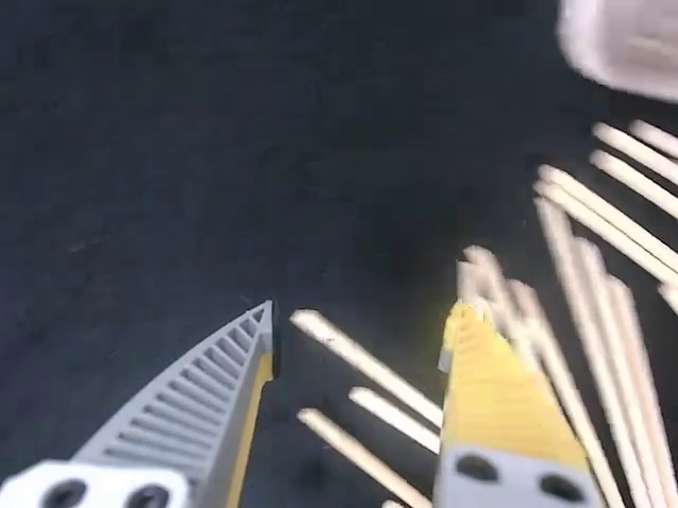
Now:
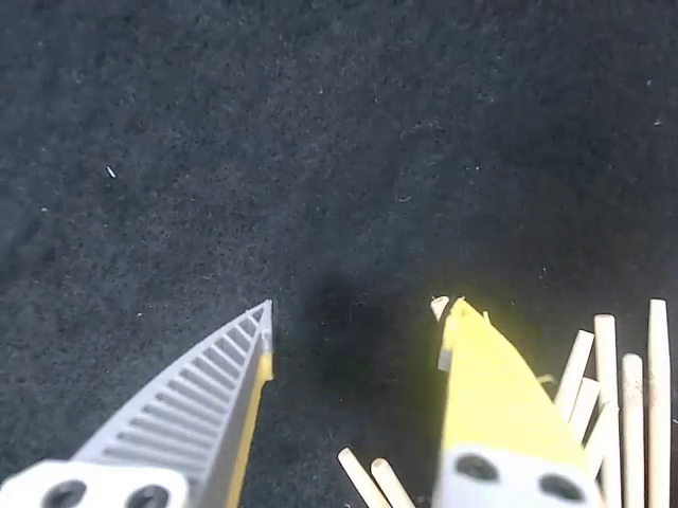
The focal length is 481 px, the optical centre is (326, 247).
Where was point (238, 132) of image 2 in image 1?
[159, 198]
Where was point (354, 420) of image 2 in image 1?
[311, 386]
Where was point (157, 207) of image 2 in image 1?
[117, 270]
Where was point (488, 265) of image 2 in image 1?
[378, 239]
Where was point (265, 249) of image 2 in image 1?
[205, 277]
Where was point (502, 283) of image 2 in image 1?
[393, 250]
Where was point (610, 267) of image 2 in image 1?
[474, 213]
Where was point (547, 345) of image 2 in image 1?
[443, 287]
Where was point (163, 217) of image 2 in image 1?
[124, 275]
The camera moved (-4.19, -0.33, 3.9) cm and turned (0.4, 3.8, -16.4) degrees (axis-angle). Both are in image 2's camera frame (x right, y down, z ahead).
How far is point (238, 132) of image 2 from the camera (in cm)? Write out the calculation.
Same point in image 1: (159, 198)
Lens distortion: small
With the camera's turn undone = (159, 198) rotated by (-0.4, -3.8, 16.4) degrees = (144, 149)
Disparity in x = 144 - 238 = -94 px
Pixels from centre = 144 - 326 = -182 px
Depth = (focal length * move right - pixels from centre * move ahead) / disparity = (481 * (-4.19) - (-182) * 3.9) / (-94) = (-2015.39 - (-709.8)) / (-94) = -1305.59 / (-94) = 13.9 cm
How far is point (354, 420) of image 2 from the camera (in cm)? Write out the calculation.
Same point in image 1: (311, 386)
Lens distortion: small
With the camera's turn undone = (311, 386) rotated by (-0.4, -3.8, 16.4) degrees = (240, 376)
Disparity in x = 240 - 354 = -114 px
Pixels from centre = 240 - 326 = -86 px
Depth = (focal length * move right - pixels from centre * move ahead) / disparity = (481 * (-4.19) - (-86) * 3.9) / (-114) = (-2015.39 - (-335.4)) / (-114) = -1679.99 / (-114) = 14.7 cm
